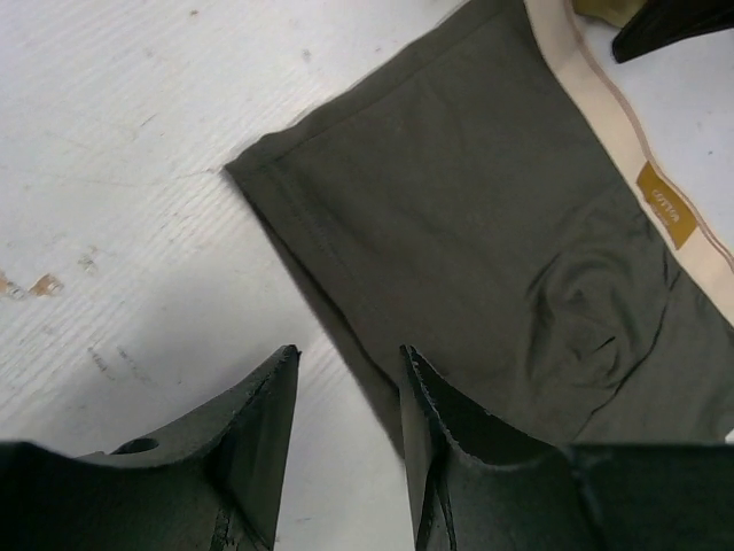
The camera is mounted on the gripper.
(1) Are my fingertips within 0.05 meters of the cloth seen at x=454, y=207?
Solution: no
